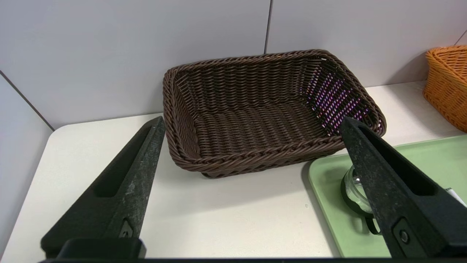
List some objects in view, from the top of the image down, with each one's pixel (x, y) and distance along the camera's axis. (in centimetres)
orange wicker basket: [446, 88], 43.9 cm
dark brown wicker basket: [229, 116], 44.3 cm
green tray: [444, 161], 39.1 cm
glass jar: [354, 191], 30.7 cm

